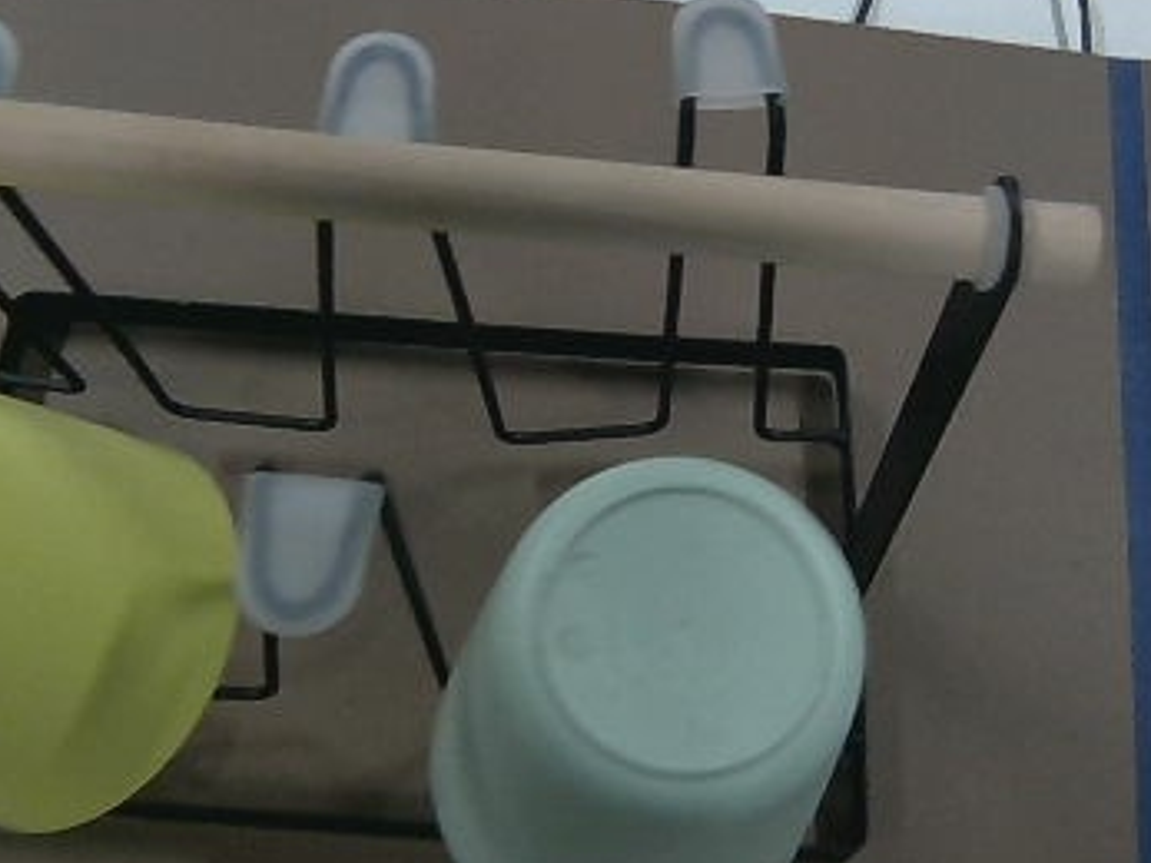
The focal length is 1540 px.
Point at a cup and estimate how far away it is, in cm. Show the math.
Pixel: (651, 695)
Edge pixels: (471, 631), (824, 786)
Apparent size = √((824 - 471)² + (786 - 631)²) = 386 px
True size ≈ 5.8 cm
Depth = focal length · true size / apparent size = 1540 · 5.8 / 386 = 23.1 cm
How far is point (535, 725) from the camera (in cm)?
22.4
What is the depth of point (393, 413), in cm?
41.5
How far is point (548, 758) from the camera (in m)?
0.224
